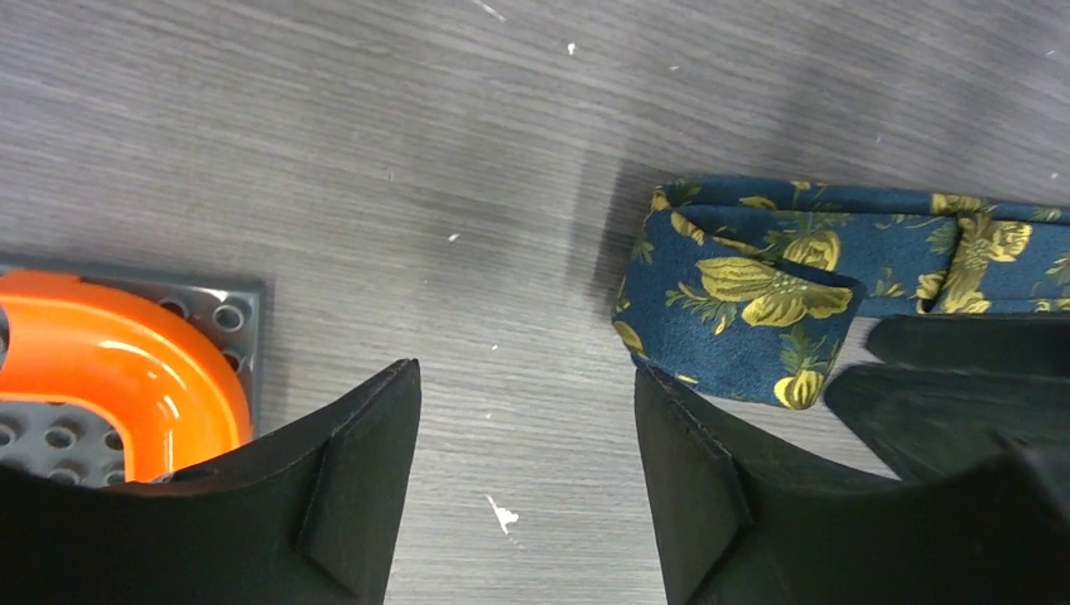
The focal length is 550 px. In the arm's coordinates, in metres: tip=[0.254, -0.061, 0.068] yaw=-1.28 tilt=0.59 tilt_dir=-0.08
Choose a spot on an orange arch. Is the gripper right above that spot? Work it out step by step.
Orange arch: pixel (105, 356)
Spot straight below the gripper: (491, 305)
Offset right in the image ≈ -0.116 m
Offset up in the image ≈ 0.001 m
Image right, in the arm's axes = (cos(yaw), sin(yaw)) = (cos(-1.28), sin(-1.28)) = (0.287, -0.958)
Image up, in the arm's axes = (-sin(yaw), cos(yaw)) = (0.958, 0.287)
Move = offset right * image right + offset up * image up = -0.116 * (0.287, -0.958) + 0.001 * (0.958, 0.287) = (-0.032, 0.111) m
New position = tip + move = (0.254, -0.061) + (-0.032, 0.111) = (0.222, 0.050) m
Length of the move = sqrt((-0.032)^2 + 0.111^2) = 0.116 m
Lined up (within 0.02 m)? 0.116 >= 0.02, so no
